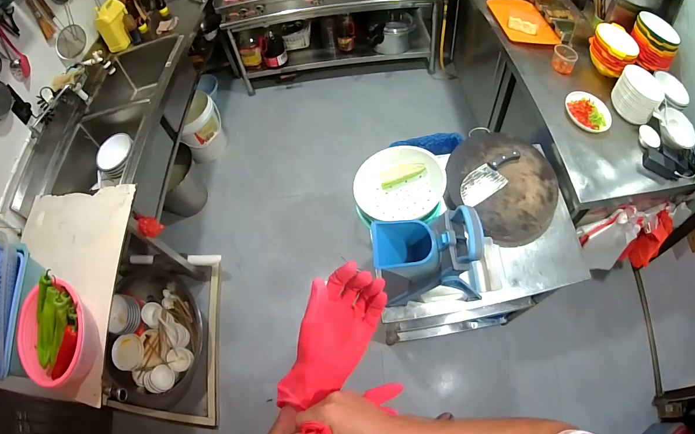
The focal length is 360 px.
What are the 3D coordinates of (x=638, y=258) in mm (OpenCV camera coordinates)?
(1148, 188, 1067)

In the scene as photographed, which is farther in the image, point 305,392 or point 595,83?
point 595,83

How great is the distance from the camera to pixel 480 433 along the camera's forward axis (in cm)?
35.2

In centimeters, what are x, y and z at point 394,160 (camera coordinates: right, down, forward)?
(12.1, -14.5, 91.5)

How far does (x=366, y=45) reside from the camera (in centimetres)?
213.9

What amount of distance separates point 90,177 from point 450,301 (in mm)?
1575

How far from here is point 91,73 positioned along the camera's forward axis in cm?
154.4

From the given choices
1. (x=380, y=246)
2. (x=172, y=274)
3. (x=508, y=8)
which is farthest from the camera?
(x=172, y=274)

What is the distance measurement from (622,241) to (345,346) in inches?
46.10

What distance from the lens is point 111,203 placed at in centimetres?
101.1

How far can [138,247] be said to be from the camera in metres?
1.925

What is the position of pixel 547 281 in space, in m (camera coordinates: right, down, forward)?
(0.552, 0.186, 0.873)

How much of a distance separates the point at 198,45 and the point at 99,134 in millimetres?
906

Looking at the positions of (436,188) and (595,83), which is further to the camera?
(595,83)

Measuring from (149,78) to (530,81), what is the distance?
2.661 m

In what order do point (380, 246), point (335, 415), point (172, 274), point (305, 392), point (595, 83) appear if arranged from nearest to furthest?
point (335, 415) → point (305, 392) → point (380, 246) → point (595, 83) → point (172, 274)

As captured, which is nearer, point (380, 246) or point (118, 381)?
point (380, 246)

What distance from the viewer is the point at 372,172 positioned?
3.005ft

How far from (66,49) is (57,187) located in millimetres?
815

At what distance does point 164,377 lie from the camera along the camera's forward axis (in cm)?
137.6

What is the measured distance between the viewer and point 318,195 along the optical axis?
185.1 centimetres

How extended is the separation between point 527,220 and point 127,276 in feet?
6.094

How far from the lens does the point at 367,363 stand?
1.494 m
